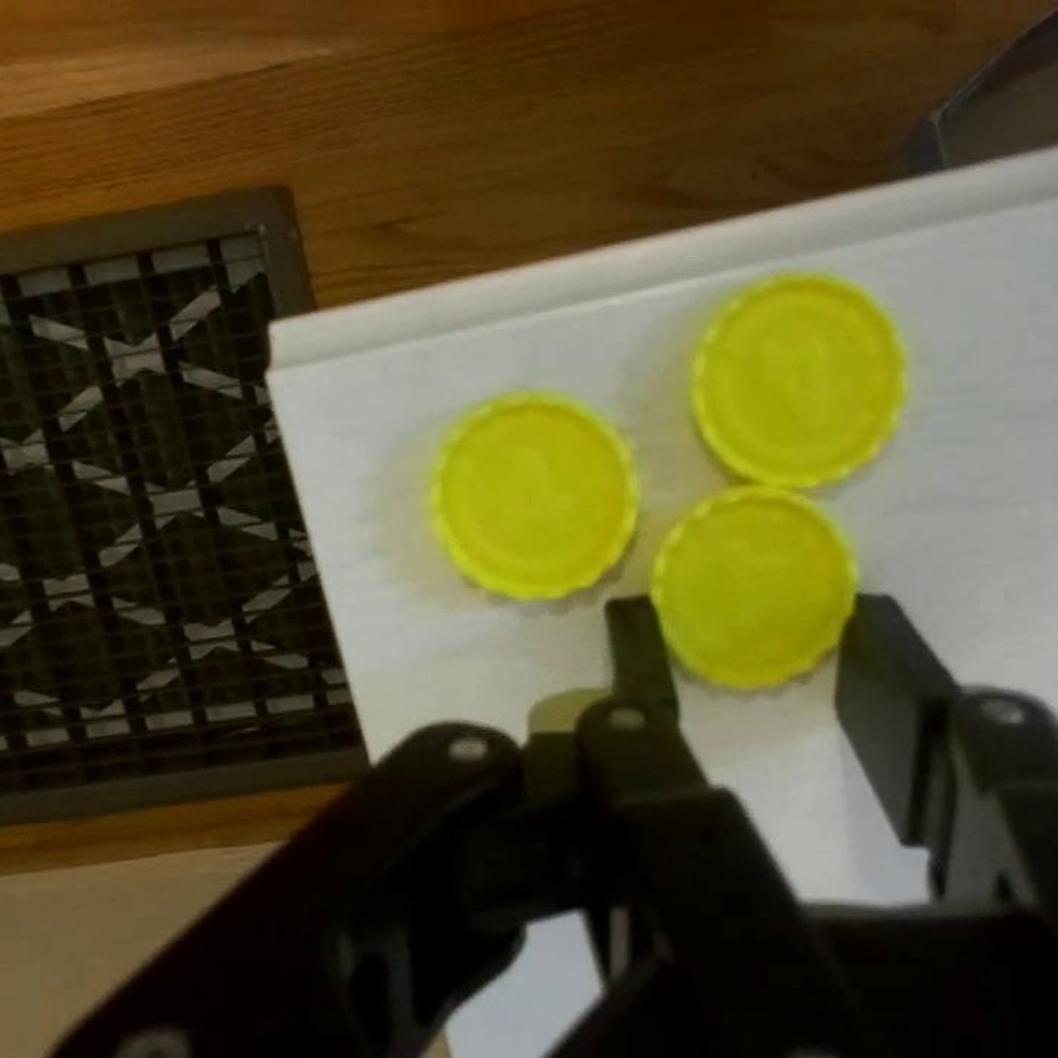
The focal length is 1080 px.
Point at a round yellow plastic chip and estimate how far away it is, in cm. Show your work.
Position in the image: (534, 475)
Edges: (431, 495), (637, 495)
Size in pixels = 637 − 431 = 206 px
Real size ≈ 3.2 cm
Depth = focal length × real size / size in pixels = 1080 × 3.2 / 206 = 16.8 cm
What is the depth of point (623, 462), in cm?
16.4
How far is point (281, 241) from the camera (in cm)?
78.1
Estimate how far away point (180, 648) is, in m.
0.893
